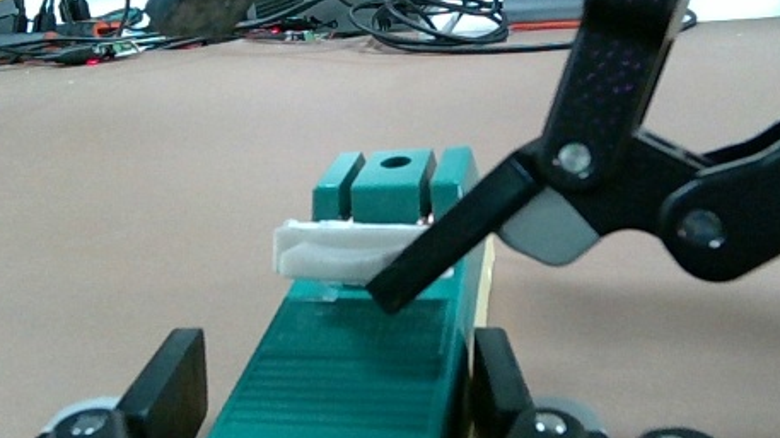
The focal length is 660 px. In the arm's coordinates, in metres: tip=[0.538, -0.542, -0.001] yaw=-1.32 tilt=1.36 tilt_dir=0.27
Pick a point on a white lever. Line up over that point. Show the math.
White lever: pixel (335, 247)
Where the gripper would land: (349, 382)
Gap right in the image ≈ 0.003 m
Gap up in the image ≈ -0.010 m (measured in the arm's xy plane; from this camera angle, the point appears above the landing spot)
Image right, in the arm's axes = (cos(yaw), sin(yaw)) = (cos(-1.32), sin(-1.32)) = (0.248, -0.969)
Image up, in the arm's axes = (-sin(yaw), cos(yaw)) = (0.969, 0.248)
Move = gap right × image right + gap up × image up = 0.003 × (0.248, -0.969) + (-0.010) × (0.969, 0.248) = (-0.009, -0.005) m
New position = tip + move = (0.538, -0.542) + (-0.009, -0.005) = (0.529, -0.547) m
Distance to move = √((-0.009)² + (-0.005)²) = 0.010 m
Lined up to begin with (within 0.02 m)? 0.010 < 0.02, so yes
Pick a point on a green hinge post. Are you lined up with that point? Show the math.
Green hinge post: pixel (395, 184)
Where the gripper would land: (349, 382)
Gap right in the image ≈ 0.016 m
Gap up in the image ≈ 0.022 m
Image right, in the arm's axes = (cos(yaw), sin(yaw)) = (cos(-1.32), sin(-1.32)) = (0.248, -0.969)
Image up, in the arm's axes = (-sin(yaw), cos(yaw)) = (0.969, 0.248)
Move = gap right × image right + gap up × image up = 0.016 × (0.248, -0.969) + 0.022 × (0.969, 0.248) = (0.025, -0.010) m
New position = tip + move = (0.538, -0.542) + (0.025, -0.010) = (0.563, -0.552) m
Distance to move = √(0.025² + (-0.010)²) = 0.027 m
Lined up (within 0.02 m)? 0.027 ≥ 0.02, so no
